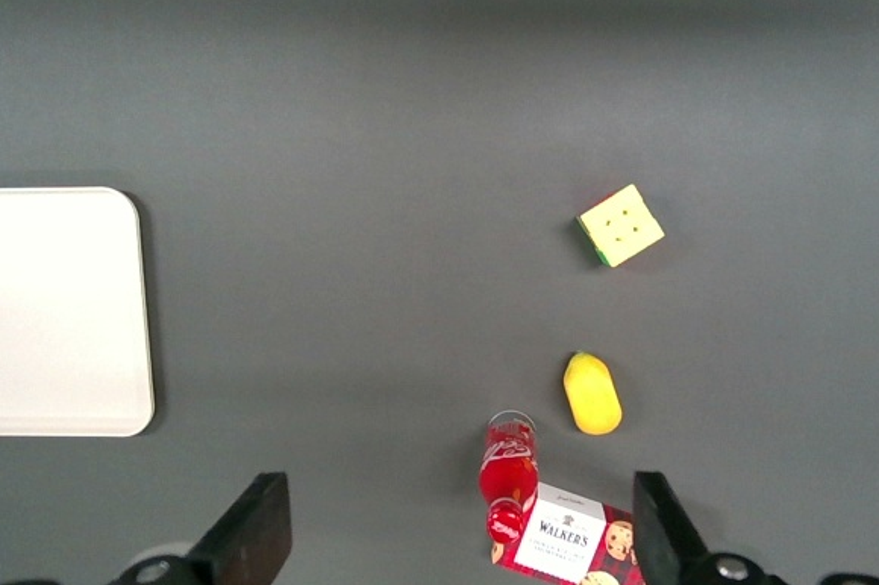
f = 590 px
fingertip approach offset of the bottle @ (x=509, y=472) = 32 cm
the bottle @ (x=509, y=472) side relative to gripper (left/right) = Right
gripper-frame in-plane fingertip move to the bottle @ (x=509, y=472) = 2 cm to the right, then 15 cm down
